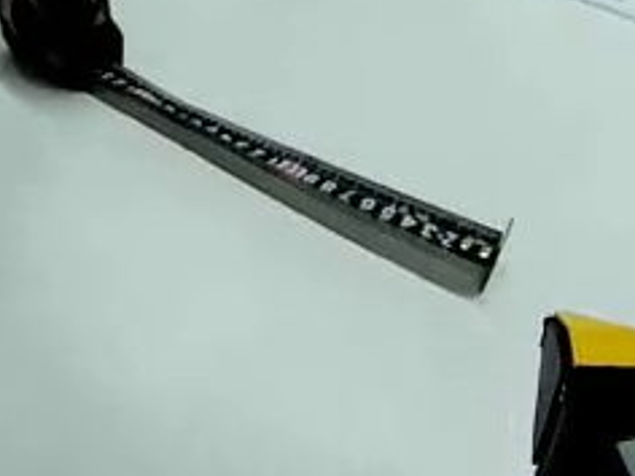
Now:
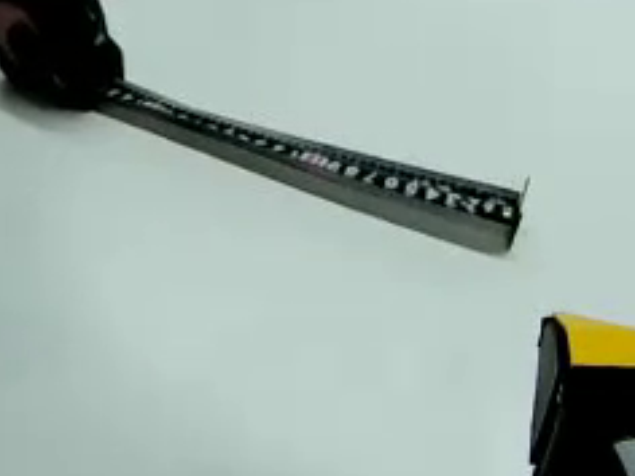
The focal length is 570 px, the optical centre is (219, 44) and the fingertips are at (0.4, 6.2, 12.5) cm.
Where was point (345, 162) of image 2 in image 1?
[324, 176]
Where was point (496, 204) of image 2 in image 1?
[474, 243]
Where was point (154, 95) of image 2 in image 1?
[147, 84]
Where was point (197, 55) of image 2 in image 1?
[202, 49]
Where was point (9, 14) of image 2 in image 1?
out of view
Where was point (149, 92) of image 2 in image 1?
[142, 80]
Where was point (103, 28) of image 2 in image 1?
[105, 10]
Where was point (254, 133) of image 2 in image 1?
[237, 133]
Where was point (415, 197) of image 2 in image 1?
[390, 223]
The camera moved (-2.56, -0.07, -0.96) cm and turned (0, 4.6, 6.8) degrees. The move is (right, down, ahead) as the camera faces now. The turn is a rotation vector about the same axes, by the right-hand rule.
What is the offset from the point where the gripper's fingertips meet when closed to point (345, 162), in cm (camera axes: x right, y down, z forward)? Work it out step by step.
Same point in image 1: (324, 176)
Lens distortion: small
Without the rotation = (324, 176) rotated by (0, -4.6, -6.8) degrees = (292, 164)
Disparity in x = 292 - 345 = -53 px
Pixels from centre = 292 - 219 = 73 px
Depth = (focal length * move right - pixels from centre * move ahead) / disparity = (570 * (-2.56) - 73 * (-0.96)) / (-53) = (-1459.2 - (-70.08)) / (-53) = -1389.12 / (-53) = 26.2 cm
Right of the camera ~ 6.0 cm
Down from the camera ~ 5.6 cm
From the fingertips = (right, down, depth) - fingertips = (6.0, 5.6, 26.2) - (0.4, 6.2, 12.5) = (5.6, -0.6, 13.7) cm
Is that point where the fingertips would close? no
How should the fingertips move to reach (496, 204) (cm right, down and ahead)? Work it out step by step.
Same point in image 1: (474, 243)
Lens distortion: noticeable, but triangulation still works here
Without the rotation = (474, 243) rotated by (0, -4.6, -6.8) degrees = (442, 209)
Disparity in x = 442 - 496 = -54 px
Pixels from centre = 442 - 219 = 223 px
Depth = (focal length * move right - pixels from centre * move ahead) / disparity = (570 * (-2.56) - 223 * (-0.96)) / (-54) = (-1459.2 - (-214.08)) / (-54) = -1245.12 / (-54) = 23.1 cm
Right of the camera ~ 12.7 cm
Down from the camera ~ 7.3 cm
From the fingertips = (right, down, depth) - fingertips = (12.7, 7.3, 23.1) - (0.4, 6.2, 12.5) = (12.3, 1.1, 10.6) cm
Is that point where the fingertips would close? no
